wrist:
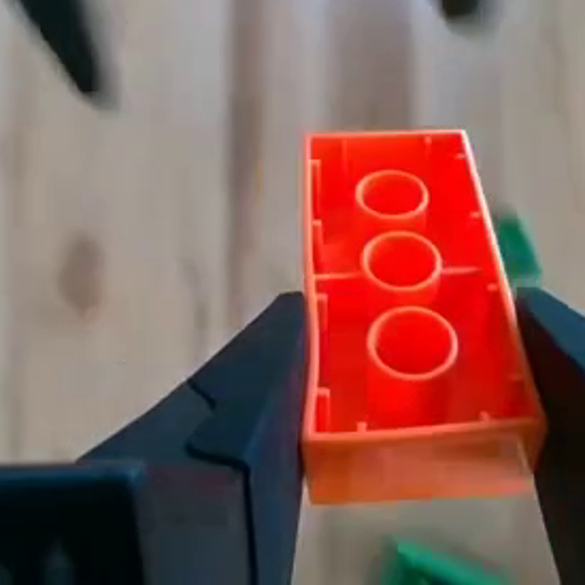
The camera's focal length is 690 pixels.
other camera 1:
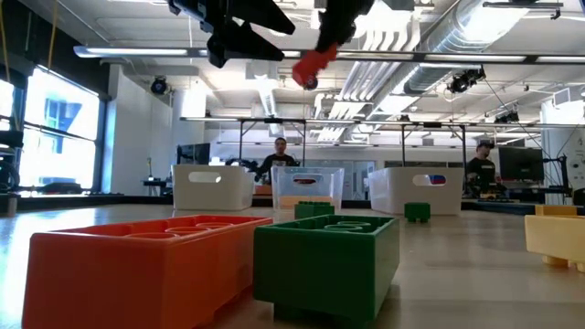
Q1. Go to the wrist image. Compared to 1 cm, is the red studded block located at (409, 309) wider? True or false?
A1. True

